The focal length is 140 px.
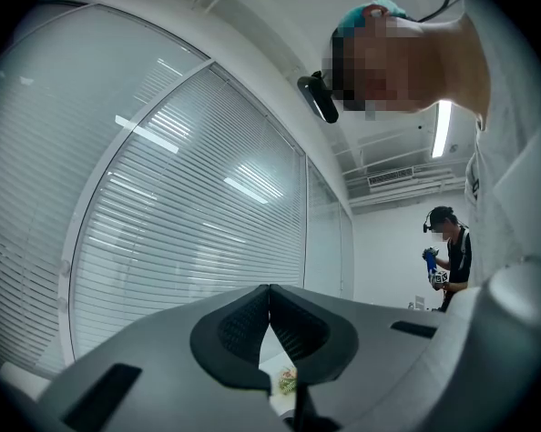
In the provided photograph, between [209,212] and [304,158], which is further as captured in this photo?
[304,158]

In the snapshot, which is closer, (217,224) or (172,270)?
(172,270)

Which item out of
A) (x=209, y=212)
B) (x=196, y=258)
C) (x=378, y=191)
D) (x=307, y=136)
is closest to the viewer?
(x=196, y=258)

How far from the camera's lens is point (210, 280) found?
44.7 cm

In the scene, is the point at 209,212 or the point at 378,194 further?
the point at 378,194

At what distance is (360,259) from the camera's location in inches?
93.70

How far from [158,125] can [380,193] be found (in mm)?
3134

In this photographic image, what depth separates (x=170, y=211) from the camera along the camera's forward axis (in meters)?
0.383

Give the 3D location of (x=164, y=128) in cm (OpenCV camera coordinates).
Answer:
(-38.0, -31.9, 37.5)

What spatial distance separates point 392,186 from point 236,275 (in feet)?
9.649

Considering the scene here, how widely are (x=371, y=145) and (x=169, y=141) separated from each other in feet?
9.394

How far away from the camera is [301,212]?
1.009 metres

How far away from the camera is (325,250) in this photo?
1.240 metres

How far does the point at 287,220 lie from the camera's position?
85.4 centimetres

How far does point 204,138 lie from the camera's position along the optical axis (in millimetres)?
504

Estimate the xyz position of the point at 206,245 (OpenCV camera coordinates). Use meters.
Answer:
(-0.231, 0.104, 0.460)

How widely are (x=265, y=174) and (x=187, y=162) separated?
43.4 cm

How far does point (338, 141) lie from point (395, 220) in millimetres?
1959

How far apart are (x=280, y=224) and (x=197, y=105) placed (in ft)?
2.437

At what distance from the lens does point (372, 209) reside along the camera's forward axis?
2612 mm

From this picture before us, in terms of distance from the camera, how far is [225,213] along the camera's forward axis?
1.772ft

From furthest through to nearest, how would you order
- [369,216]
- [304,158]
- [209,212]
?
1. [369,216]
2. [304,158]
3. [209,212]

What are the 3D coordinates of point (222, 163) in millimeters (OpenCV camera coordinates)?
(-208, -232, 564)
